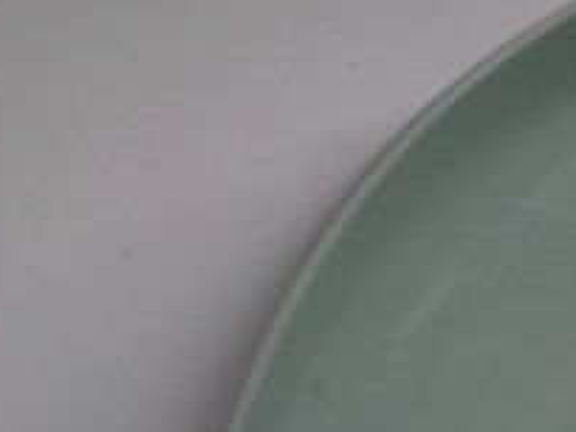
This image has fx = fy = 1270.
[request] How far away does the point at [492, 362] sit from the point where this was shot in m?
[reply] Approximately 0.150 metres.
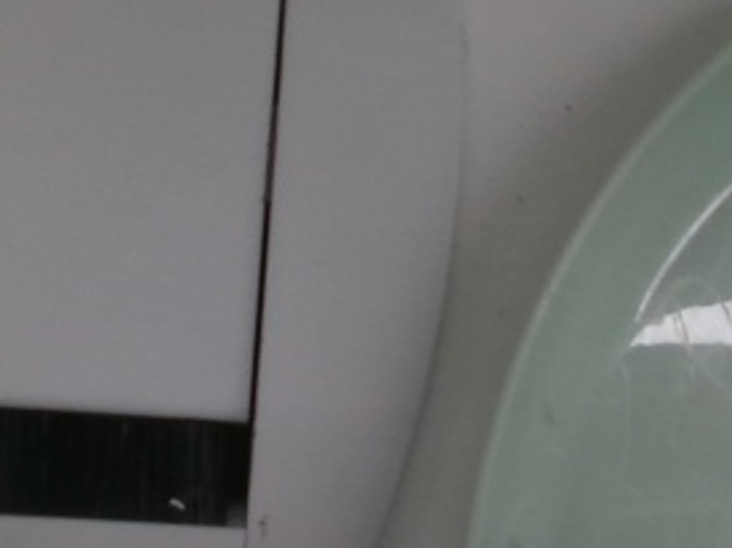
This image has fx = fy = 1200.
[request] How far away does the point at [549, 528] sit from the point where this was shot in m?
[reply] Approximately 0.180 metres.
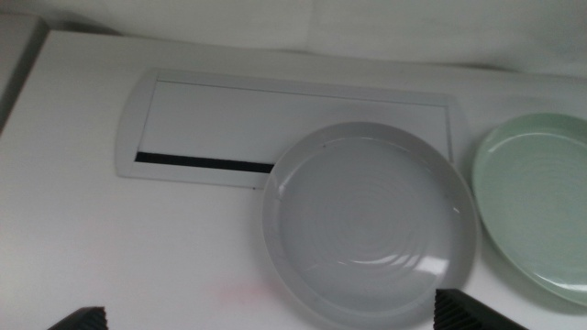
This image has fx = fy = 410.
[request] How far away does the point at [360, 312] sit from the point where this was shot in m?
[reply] Approximately 0.348 metres.
